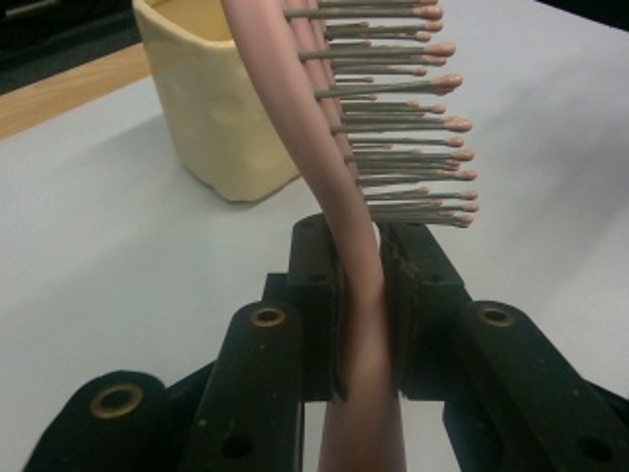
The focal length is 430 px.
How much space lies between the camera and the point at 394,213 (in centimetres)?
8.3

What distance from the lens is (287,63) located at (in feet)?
0.22

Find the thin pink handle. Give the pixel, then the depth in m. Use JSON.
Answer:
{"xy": [362, 325], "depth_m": 0.086}

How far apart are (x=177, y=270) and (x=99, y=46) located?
1702 millimetres

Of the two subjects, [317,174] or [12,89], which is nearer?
[317,174]

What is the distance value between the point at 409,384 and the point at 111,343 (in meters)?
0.19

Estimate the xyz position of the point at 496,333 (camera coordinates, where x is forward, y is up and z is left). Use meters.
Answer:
(0.066, -0.015, -0.028)

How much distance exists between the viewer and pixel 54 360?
0.698ft

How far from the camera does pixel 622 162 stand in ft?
1.05

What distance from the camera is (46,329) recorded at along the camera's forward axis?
22.3 cm

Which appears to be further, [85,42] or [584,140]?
[85,42]

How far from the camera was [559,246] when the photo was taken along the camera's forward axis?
0.874ft

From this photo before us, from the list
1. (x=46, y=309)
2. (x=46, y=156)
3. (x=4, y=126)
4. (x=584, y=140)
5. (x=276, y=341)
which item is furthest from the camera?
(x=4, y=126)

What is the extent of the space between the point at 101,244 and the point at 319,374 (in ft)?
0.74

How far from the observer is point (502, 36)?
17.17 inches

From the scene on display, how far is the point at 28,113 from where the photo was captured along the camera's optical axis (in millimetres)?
368

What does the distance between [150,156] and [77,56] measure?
5.135ft

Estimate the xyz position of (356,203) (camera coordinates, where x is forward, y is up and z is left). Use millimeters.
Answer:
(80, 6, -8)
